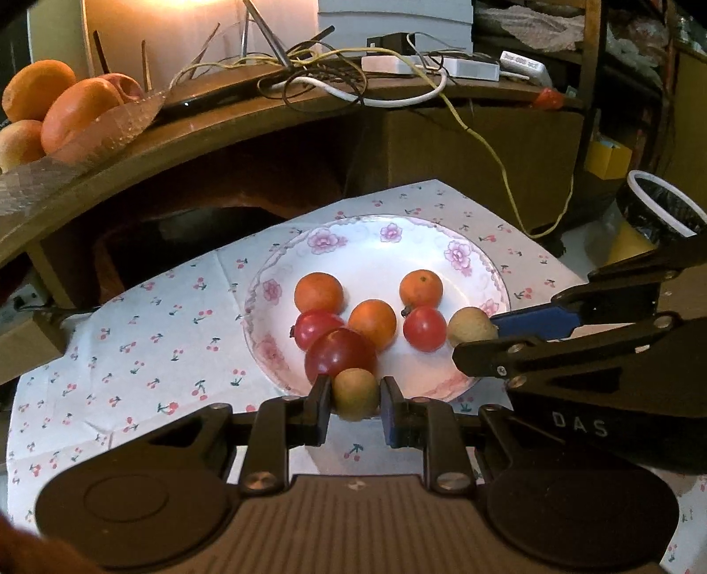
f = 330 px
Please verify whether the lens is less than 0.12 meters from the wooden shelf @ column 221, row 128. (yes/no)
No
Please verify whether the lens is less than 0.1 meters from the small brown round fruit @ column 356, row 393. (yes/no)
No
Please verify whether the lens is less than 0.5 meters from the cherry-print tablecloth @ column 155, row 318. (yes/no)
Yes
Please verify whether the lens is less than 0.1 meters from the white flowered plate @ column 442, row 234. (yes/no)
No
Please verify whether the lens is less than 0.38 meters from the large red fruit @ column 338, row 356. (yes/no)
Yes
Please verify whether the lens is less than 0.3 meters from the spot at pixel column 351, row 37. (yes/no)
No
